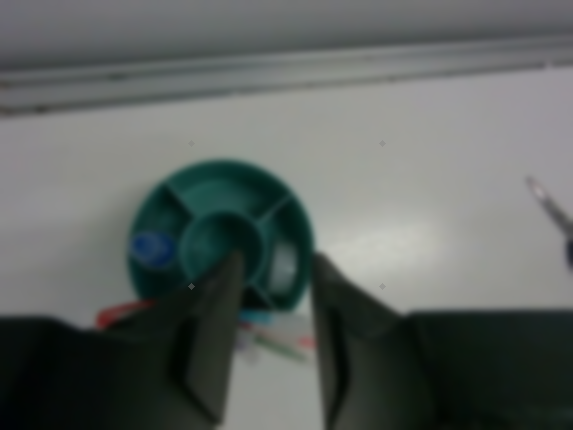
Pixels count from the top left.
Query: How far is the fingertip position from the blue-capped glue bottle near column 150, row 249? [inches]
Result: 3.9 in
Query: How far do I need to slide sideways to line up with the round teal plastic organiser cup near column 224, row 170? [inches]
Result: 2.0 in left
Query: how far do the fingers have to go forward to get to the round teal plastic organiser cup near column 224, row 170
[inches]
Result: 5.9 in
